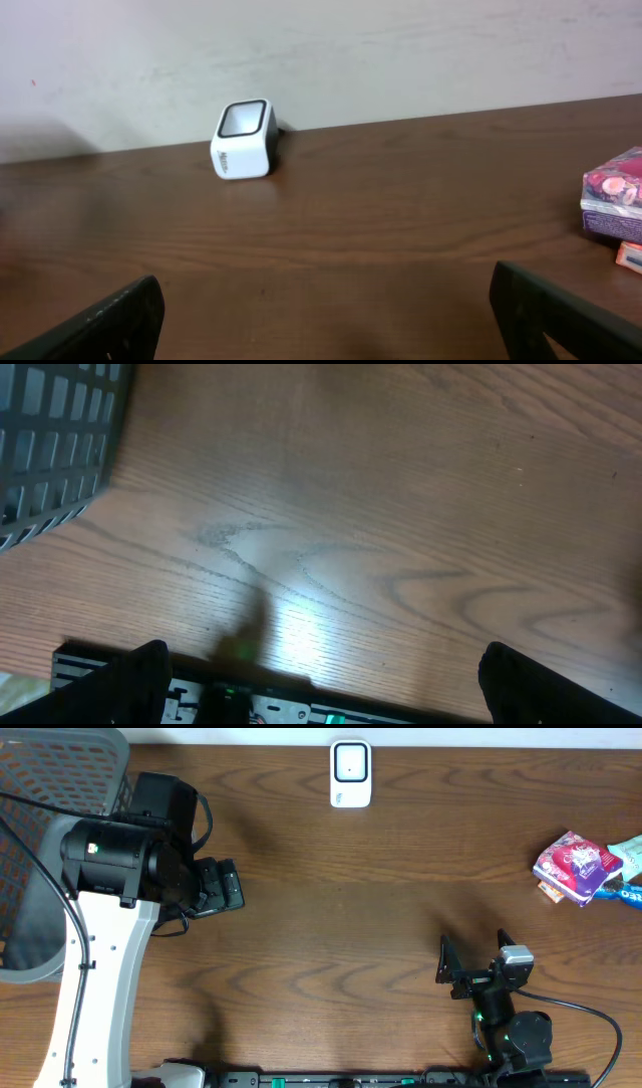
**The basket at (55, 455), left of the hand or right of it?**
left

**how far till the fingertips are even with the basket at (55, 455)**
16.2 centimetres

